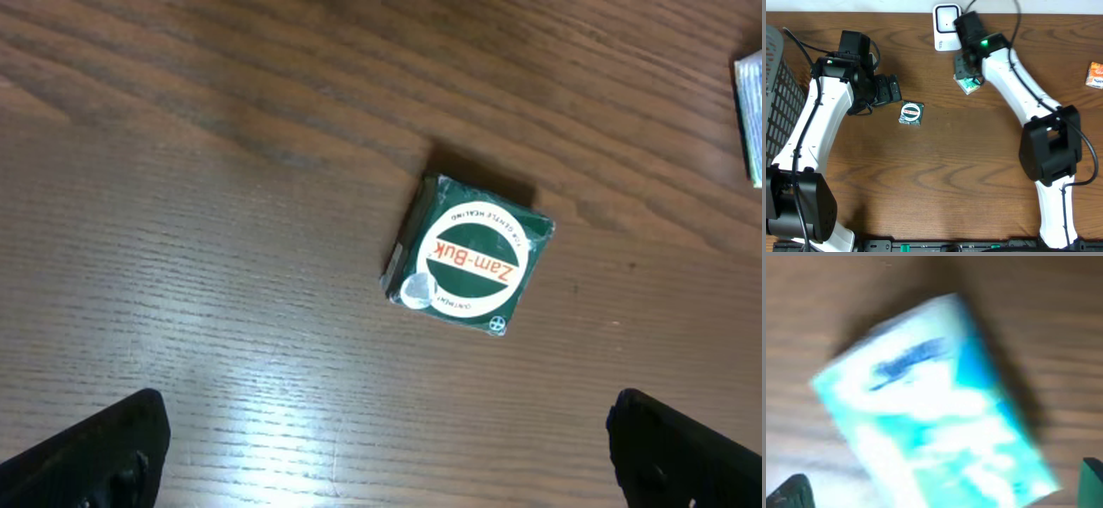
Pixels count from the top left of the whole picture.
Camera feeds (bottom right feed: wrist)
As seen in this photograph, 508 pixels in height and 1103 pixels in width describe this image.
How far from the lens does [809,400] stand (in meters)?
0.18

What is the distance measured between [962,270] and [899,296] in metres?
0.03

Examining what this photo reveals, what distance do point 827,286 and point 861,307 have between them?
15 millimetres

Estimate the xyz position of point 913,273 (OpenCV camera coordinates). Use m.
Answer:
(-0.008, -0.042, 0.172)

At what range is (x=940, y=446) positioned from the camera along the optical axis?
142 mm

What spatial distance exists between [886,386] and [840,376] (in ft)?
0.05

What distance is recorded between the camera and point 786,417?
0.18m

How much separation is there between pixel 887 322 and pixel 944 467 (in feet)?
0.17

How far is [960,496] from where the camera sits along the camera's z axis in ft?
0.48

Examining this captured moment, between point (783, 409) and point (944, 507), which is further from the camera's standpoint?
point (783, 409)

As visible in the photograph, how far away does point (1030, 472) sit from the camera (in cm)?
14.3

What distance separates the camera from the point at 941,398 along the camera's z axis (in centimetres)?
13.6

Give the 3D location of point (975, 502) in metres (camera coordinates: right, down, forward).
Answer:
(0.013, 0.038, 0.147)

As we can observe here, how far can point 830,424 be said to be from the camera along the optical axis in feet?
0.59

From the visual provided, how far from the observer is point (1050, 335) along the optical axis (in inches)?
6.98

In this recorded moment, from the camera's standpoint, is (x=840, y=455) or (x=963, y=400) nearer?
(x=963, y=400)

